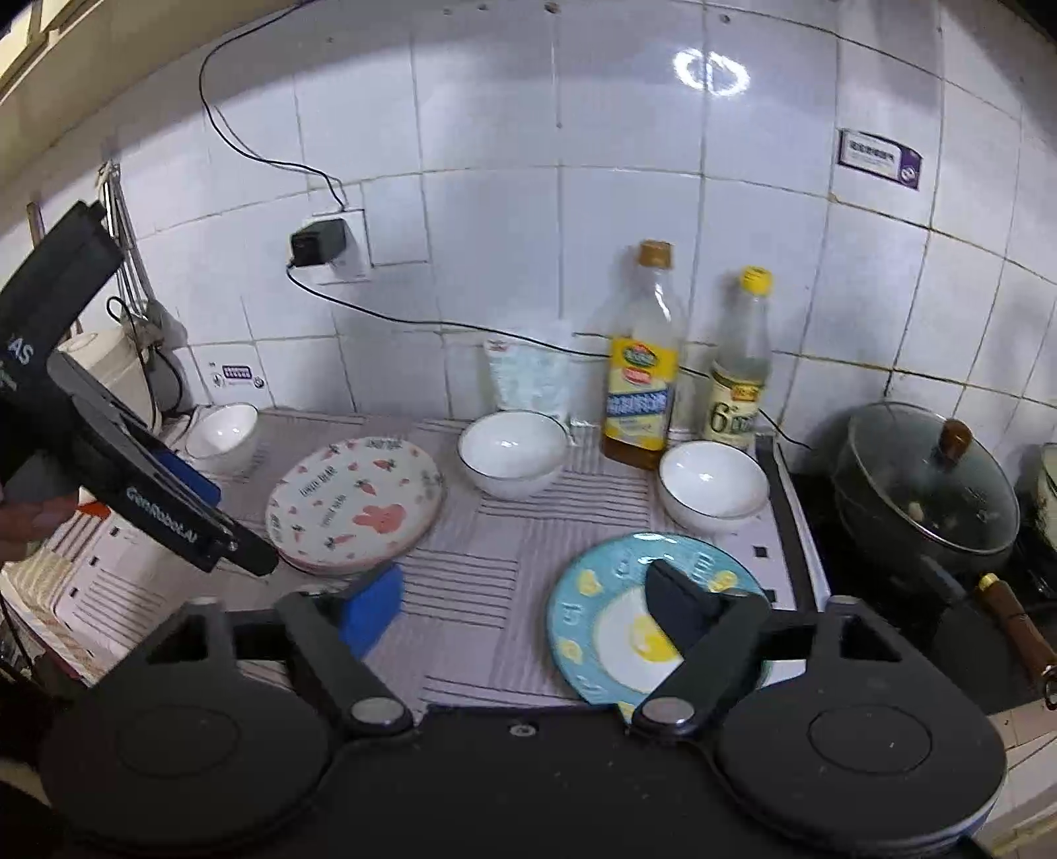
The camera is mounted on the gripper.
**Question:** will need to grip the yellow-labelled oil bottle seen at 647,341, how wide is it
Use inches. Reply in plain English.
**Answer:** Side to side, the width of the yellow-labelled oil bottle seen at 647,341 is about 2.9 inches.

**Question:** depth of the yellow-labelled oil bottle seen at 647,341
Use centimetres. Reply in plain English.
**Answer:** The distance between the lens and the yellow-labelled oil bottle seen at 647,341 is 48.0 centimetres.

